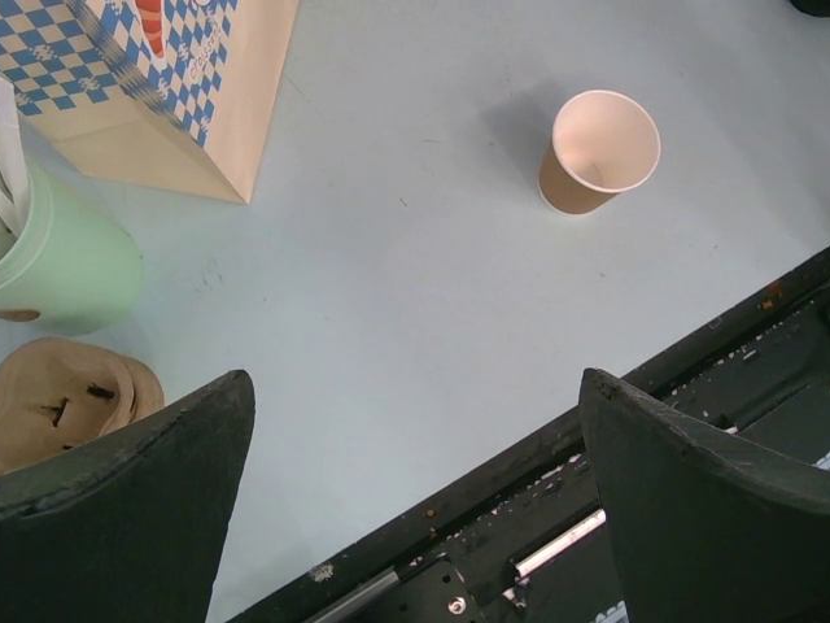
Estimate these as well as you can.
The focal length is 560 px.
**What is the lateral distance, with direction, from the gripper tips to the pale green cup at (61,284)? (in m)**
Left 0.248 meters.

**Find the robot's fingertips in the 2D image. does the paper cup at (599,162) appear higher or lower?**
Higher.

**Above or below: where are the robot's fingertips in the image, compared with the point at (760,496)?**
Above.

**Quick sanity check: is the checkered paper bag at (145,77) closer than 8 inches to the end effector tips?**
No.

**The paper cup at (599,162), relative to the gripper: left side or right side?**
Right.

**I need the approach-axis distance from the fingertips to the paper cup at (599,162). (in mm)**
356 millimeters.

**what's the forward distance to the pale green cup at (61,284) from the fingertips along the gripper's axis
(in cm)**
17.9 centimeters.

